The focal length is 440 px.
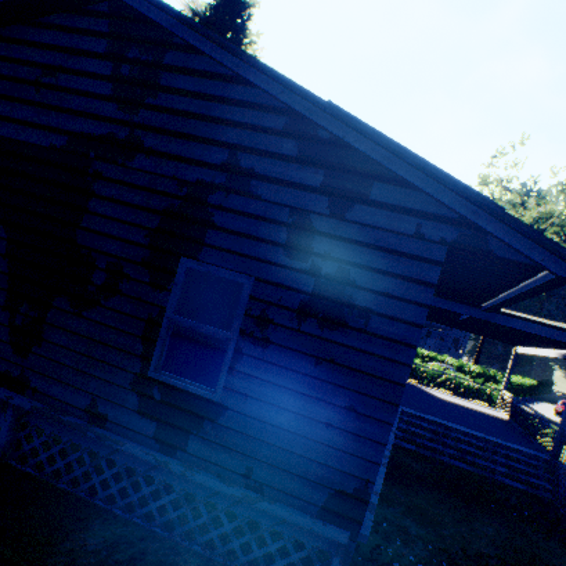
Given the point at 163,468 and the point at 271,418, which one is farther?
the point at 163,468

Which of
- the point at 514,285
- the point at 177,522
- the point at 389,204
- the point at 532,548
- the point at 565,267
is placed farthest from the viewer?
the point at 532,548

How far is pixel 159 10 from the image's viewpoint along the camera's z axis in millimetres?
5676

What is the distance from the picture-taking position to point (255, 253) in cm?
551

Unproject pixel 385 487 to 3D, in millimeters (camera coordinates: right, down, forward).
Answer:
(2259, 4511, 9232)

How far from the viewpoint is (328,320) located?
5.14 m

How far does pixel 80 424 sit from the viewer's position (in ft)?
19.2

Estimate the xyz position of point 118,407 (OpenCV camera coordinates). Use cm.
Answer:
(-215, 165, 583)

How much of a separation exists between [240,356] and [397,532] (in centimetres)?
467

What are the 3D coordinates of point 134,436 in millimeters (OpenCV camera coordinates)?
(-1910, 2002, 5708)

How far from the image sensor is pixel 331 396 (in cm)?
501

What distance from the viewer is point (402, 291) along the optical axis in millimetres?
4925

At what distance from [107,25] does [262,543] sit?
7.38 meters

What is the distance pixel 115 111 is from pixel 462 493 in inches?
423

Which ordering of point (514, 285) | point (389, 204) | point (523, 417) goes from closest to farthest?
1. point (389, 204)
2. point (514, 285)
3. point (523, 417)

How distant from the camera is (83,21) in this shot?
669 centimetres

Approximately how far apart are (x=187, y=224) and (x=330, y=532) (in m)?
4.09

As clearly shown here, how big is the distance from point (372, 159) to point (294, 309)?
187 cm

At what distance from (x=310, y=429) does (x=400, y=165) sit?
121 inches

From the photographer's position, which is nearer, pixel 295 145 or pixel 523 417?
pixel 295 145

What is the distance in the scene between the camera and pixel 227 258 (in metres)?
5.62

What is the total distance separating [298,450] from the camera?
16.6 feet

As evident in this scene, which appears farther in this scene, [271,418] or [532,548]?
[532,548]
